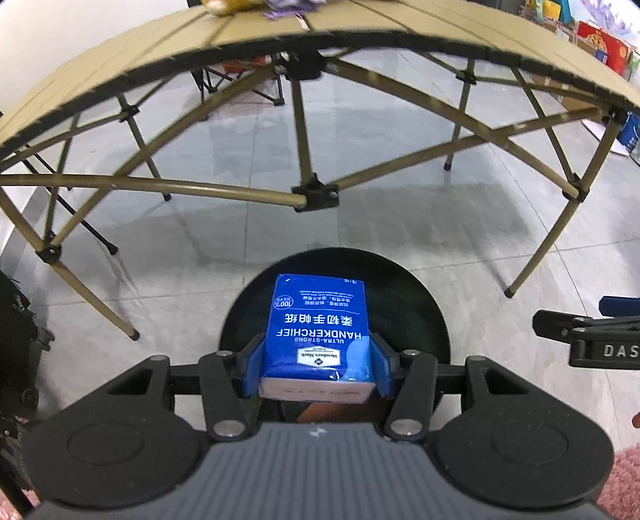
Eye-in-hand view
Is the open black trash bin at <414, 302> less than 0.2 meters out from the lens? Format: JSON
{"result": false}
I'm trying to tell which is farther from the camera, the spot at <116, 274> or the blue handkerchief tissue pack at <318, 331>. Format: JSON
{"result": "spot at <116, 274>"}
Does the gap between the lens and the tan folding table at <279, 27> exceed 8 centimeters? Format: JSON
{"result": true}
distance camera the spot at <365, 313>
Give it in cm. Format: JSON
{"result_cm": 15.1}
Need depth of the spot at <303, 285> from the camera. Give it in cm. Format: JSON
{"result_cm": 16.4}
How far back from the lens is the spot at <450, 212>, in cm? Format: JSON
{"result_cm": 71.1}
